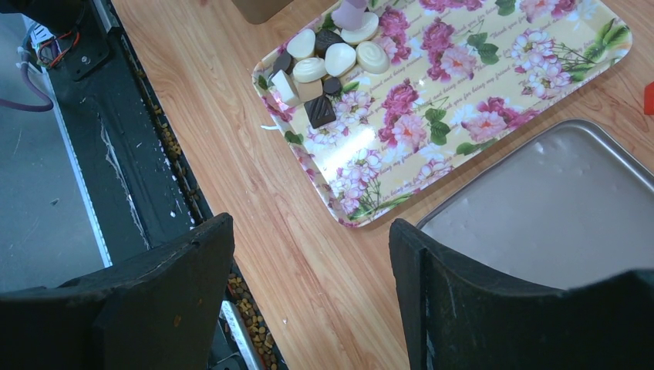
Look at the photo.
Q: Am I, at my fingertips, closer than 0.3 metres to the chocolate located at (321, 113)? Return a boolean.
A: True
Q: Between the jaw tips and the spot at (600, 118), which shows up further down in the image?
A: The jaw tips
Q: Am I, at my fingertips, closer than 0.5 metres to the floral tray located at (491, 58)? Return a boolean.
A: True
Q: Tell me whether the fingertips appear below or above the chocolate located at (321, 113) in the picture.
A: Below
